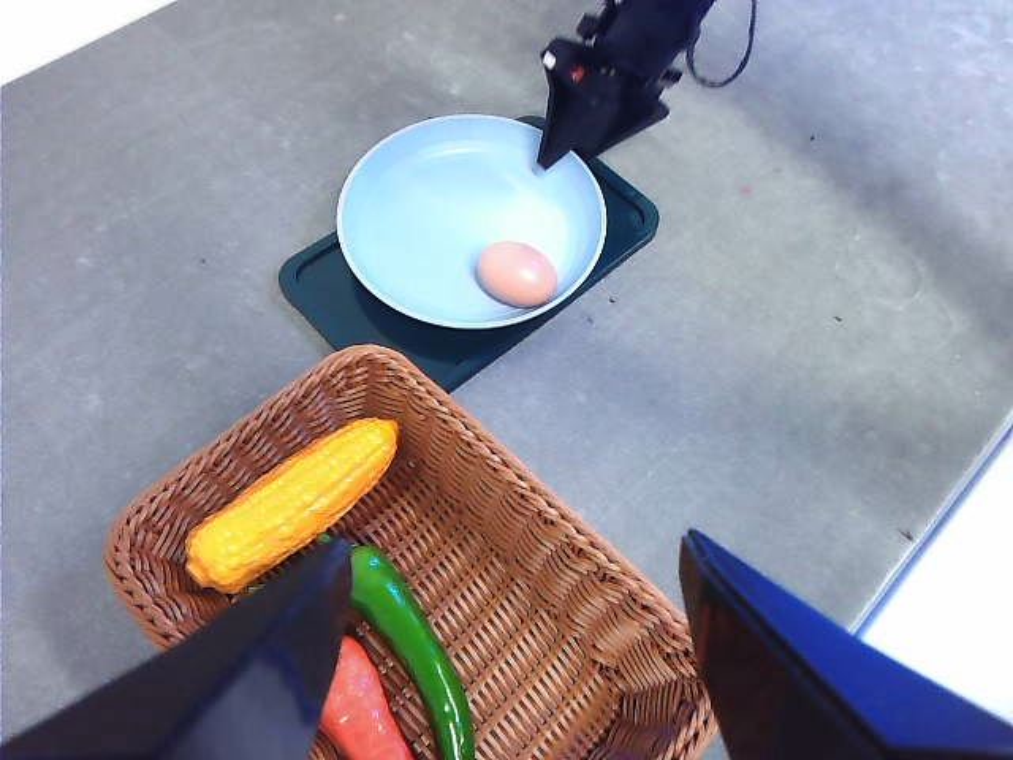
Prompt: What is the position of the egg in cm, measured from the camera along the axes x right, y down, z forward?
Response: (-0.8, -7.6, 51.3)

